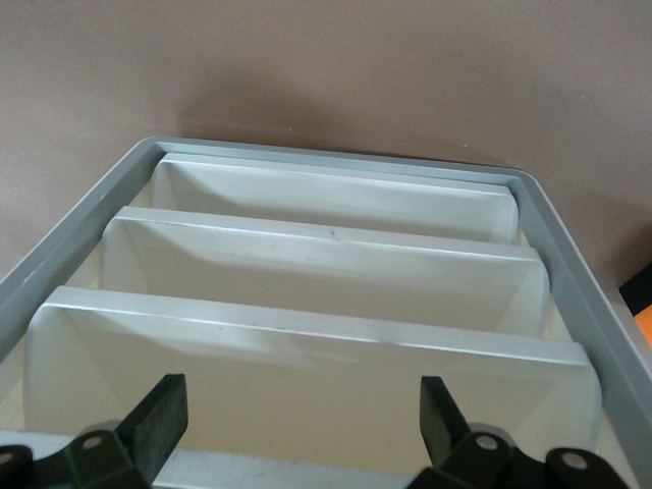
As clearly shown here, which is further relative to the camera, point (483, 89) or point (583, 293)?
point (483, 89)

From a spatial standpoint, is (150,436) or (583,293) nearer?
(150,436)

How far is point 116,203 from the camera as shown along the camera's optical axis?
0.781ft

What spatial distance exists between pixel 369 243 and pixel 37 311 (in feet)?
0.55

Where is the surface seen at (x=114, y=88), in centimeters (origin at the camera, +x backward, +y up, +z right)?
(-28.4, 11.7, -15.6)

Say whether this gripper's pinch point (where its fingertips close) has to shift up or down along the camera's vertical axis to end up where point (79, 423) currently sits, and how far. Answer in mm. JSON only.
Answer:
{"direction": "down", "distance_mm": 27}

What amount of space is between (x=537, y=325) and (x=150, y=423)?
0.20 meters

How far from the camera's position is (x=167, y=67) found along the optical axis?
10.58 inches

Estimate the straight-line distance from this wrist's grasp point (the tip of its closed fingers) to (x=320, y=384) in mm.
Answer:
31

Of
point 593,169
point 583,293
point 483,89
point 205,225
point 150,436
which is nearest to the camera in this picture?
point 150,436

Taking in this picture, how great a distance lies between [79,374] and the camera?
7.69 inches

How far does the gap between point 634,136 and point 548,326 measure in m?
0.15

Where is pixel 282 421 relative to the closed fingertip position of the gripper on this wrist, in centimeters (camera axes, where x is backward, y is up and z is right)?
(-4.9, -3.1, -1.5)

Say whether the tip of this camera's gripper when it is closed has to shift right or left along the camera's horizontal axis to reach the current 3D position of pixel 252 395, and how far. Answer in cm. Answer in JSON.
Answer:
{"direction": "left", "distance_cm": 3.0}

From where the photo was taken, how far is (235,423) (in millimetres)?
218

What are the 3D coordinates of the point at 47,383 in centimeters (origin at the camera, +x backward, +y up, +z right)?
(-18.1, -6.2, -13.1)

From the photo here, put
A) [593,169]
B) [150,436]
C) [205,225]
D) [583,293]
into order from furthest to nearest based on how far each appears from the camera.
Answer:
[593,169] → [205,225] → [583,293] → [150,436]

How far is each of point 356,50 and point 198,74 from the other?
109 mm

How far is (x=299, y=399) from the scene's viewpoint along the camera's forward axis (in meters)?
0.20

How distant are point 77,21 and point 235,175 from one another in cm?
14.0

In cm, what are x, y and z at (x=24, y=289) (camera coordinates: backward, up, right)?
(-17.7, -1.9, -13.8)

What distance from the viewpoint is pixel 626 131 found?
258 millimetres

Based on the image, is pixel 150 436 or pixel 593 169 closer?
pixel 150 436

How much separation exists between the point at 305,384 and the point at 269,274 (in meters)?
0.08

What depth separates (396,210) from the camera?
11.42 inches

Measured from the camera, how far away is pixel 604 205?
294 mm

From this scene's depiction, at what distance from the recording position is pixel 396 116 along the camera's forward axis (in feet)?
0.89
